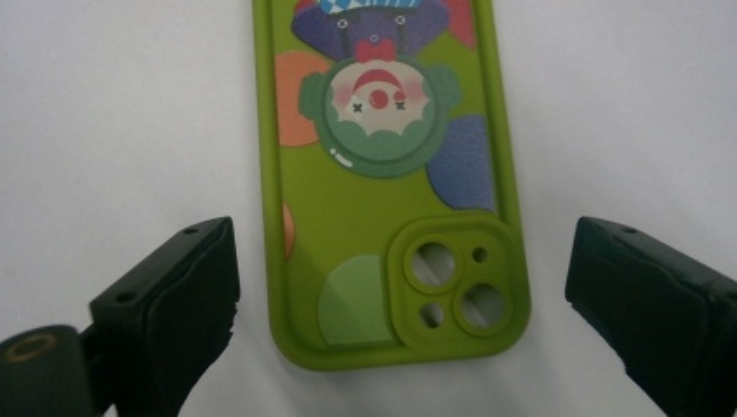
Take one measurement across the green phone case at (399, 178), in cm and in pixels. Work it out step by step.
Physical size ≈ 7.7 cm
Opposite edges: (263, 187), (513, 171)
Size in pixels = √((513 − 263)² + (187 − 171)²) = 251 px
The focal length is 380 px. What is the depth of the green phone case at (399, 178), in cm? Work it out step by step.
Distance from the camera = focal length × physical size ÷ size in pixels = 380 × 7.7 ÷ 251 = 11.7 cm
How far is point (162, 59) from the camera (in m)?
0.129
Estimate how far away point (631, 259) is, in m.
0.071
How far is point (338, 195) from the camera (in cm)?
11.3
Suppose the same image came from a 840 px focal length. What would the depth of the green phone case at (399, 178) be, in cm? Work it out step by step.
Distance from the camera = focal length × physical size ÷ size in pixels = 840 × 7.7 ÷ 251 = 25.8 cm
